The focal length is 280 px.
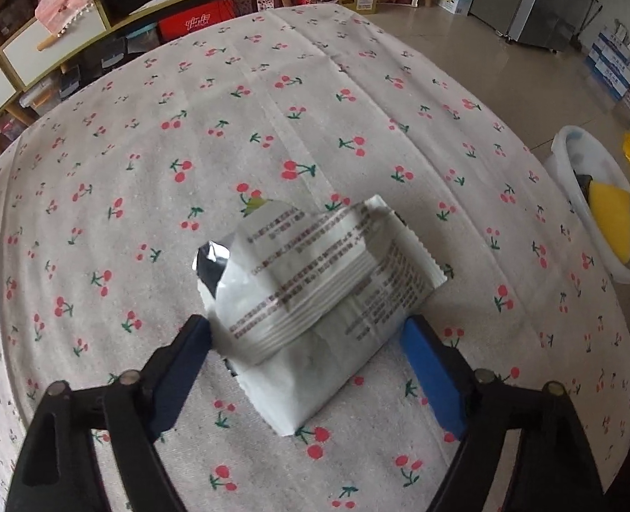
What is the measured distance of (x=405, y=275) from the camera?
0.11m

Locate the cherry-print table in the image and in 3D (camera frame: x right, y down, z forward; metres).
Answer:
[134,163], at (-0.112, -0.057, 0.143)

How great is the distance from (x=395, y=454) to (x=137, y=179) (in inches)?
7.74

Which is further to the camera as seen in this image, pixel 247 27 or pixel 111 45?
pixel 111 45

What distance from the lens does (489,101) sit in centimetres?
65.4

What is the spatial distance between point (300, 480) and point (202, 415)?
0.05 m

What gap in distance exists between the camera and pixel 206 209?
13.4 cm

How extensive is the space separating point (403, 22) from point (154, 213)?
1233 millimetres

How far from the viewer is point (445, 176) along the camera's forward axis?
0.471 feet

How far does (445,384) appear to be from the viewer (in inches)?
2.91

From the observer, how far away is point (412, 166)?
14.5 cm

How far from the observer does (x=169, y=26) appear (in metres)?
0.65

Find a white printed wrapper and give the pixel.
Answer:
(317, 292)

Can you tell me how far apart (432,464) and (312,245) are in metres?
0.11

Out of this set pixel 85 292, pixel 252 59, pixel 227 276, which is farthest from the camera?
pixel 252 59

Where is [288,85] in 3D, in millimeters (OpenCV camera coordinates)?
(-17, -114, 165)

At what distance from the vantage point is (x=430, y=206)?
0.14m

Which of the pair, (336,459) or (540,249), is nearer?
(336,459)

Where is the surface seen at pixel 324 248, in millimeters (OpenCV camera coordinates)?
(4, -3, 101)
